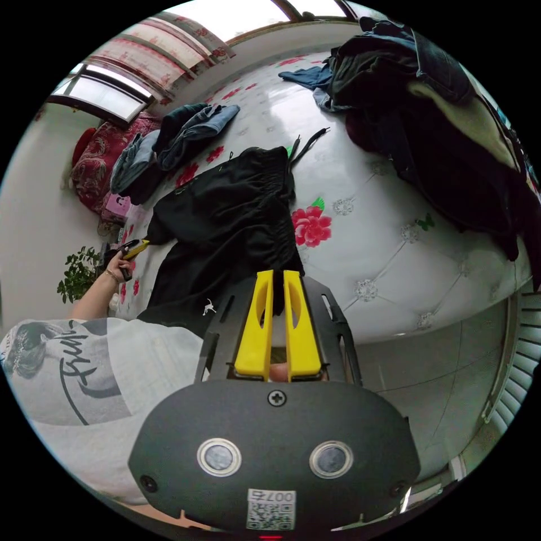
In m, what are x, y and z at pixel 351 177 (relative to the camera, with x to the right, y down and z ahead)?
(0.147, -0.182, 0.234)

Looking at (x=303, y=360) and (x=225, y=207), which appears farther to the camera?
(x=225, y=207)

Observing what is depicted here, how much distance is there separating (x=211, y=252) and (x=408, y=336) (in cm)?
40.4

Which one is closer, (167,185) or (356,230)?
(356,230)

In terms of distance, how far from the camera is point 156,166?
52.6 centimetres

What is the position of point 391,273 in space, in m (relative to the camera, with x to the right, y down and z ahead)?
(0.178, -0.006, 0.192)

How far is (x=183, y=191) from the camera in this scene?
1.473 ft

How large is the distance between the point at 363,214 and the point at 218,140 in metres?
0.59

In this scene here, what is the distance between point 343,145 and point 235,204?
0.27 meters

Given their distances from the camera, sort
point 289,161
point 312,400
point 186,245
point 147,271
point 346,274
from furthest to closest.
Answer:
1. point 147,271
2. point 186,245
3. point 289,161
4. point 346,274
5. point 312,400

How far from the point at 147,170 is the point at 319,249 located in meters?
0.85

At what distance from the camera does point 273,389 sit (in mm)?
48

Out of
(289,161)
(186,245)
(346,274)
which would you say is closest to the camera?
(346,274)

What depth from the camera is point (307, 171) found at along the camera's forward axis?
274mm

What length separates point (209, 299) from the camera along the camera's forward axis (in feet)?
1.07

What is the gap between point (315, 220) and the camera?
0.835ft

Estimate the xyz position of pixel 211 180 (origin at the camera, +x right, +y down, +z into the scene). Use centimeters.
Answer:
(-16.8, -27.6, 38.6)

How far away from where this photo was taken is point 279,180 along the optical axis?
279 mm

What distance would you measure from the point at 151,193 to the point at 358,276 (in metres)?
1.00

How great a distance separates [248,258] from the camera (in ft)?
0.96

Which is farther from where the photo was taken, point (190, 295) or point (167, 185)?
point (167, 185)

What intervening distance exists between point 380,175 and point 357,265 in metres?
0.18

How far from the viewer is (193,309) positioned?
1.097 feet
